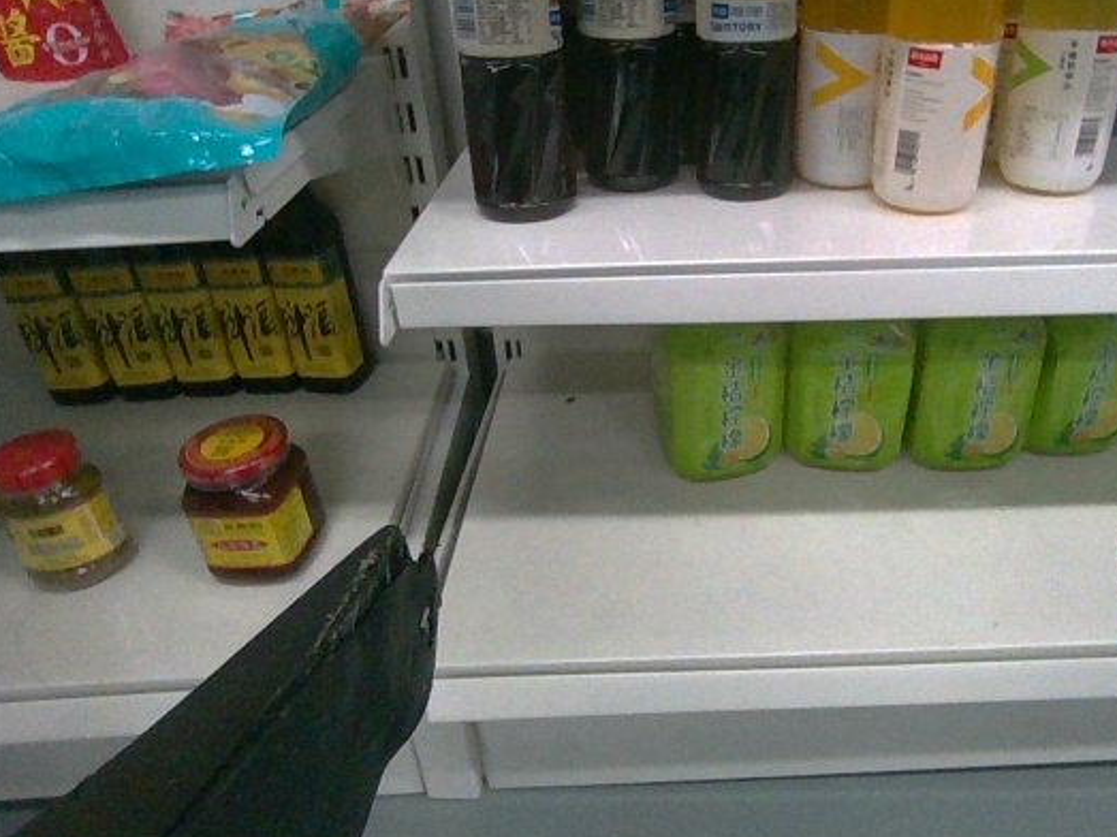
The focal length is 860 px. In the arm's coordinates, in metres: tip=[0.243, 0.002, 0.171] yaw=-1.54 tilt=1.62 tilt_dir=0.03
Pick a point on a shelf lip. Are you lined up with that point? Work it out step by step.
Shelf lip: at (216, 206)
Where the gripper would land if lowered vertically: below the picture
Error right in the picture ≈ -0.248 m
Error up in the picture ≈ 0.348 m
Picture right, in the arm's axes = (cos(yaw), sin(yaw)) = (cos(-1.54), sin(-1.54)) = (0.031, -1.000)
Picture up, in the arm's axes = (-sin(yaw), cos(yaw)) = (1.000, 0.031)
Move = error right × picture right + error up × picture up = -0.248 × (0.031, -1.000) + 0.348 × (1.000, 0.031) = (0.340, 0.259) m
Target = tip + move = (0.243, 0.002) + (0.340, 0.259) = (0.583, 0.261) m
Length of the move = √(0.340² + 0.259²) = 0.427 m
Lined up (within 0.02 m)? 0.427 ≥ 0.02, so no
